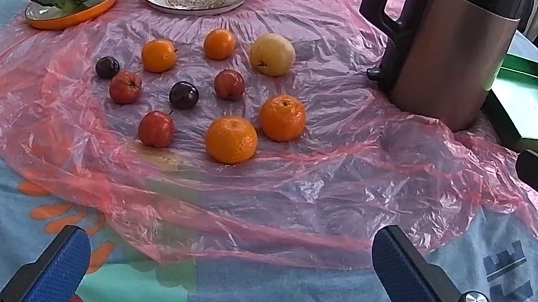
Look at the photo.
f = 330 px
Taking min over x of the image's centre point and the plate located at (171, 5), which would be picked, the centre or the object?
The object.
If you read the photo like a line of English text, does the plate located at (171, 5) come before or after the middle?
Before.
